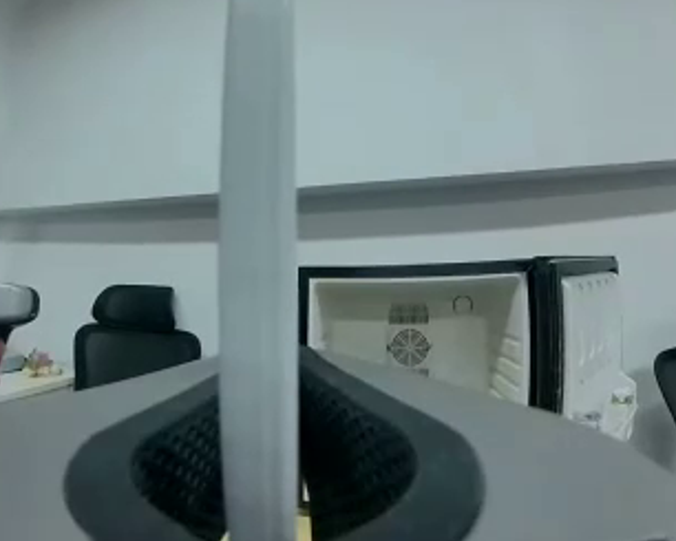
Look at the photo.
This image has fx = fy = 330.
(1) So how far away from us is the shelf at pixel (x=259, y=146) in this picture?
Solution: 2.5 in
(2) Is pixel (x=537, y=312) more in the foreground than pixel (x=575, y=113)? Write 1 for yes and 0 for no.
Solution: 1
(3) How do pixel (x=557, y=257) and pixel (x=213, y=82) compare, which is closer to the camera?
Solution: pixel (x=557, y=257)
